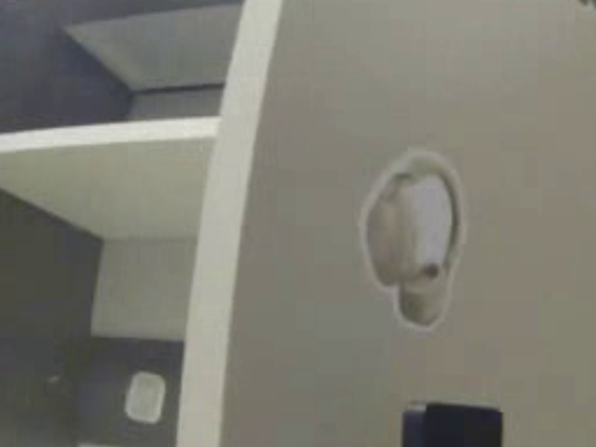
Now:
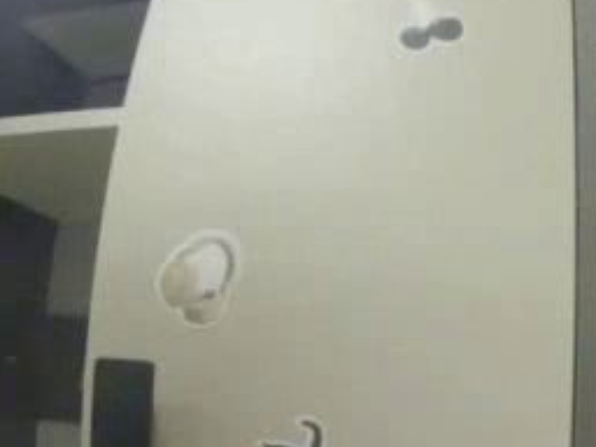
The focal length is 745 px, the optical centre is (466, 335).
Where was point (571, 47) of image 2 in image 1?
out of view
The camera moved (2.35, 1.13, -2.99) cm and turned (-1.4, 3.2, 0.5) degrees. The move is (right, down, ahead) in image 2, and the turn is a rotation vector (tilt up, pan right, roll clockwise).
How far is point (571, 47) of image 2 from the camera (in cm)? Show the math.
Match in image 1: out of view, so can't triangulate
Estimated depth: about 43.0 cm
